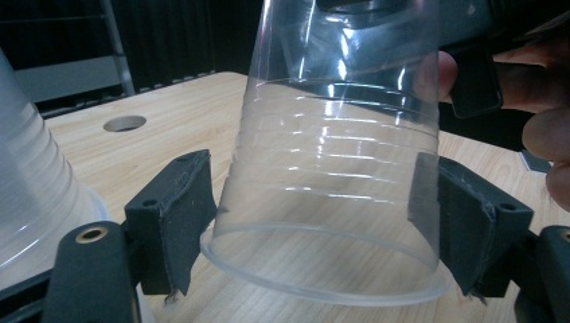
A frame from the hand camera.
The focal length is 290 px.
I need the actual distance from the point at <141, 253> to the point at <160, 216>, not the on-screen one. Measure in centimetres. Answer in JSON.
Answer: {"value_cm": 1.0}
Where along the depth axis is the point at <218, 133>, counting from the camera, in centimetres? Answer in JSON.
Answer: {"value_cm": 35.1}
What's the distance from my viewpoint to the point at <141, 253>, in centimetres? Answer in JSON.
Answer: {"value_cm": 6.8}
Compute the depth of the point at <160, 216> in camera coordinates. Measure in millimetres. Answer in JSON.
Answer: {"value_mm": 66}
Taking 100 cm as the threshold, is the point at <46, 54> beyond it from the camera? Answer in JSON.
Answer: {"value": true}
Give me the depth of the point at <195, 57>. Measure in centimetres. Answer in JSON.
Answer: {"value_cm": 244.5}
